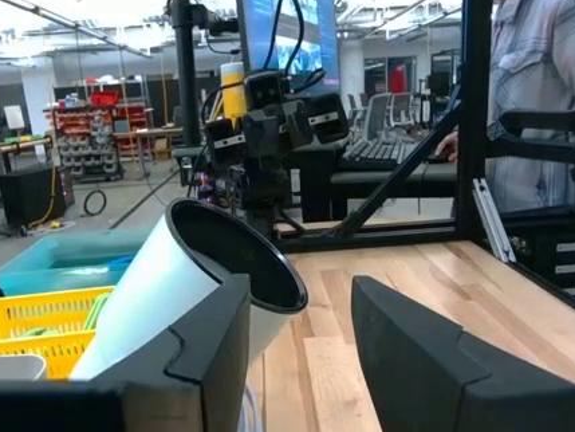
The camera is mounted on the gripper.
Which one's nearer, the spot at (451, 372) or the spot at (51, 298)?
The spot at (451, 372)
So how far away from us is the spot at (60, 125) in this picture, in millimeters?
About 3900 millimeters
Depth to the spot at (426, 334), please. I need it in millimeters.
About 74 millimeters
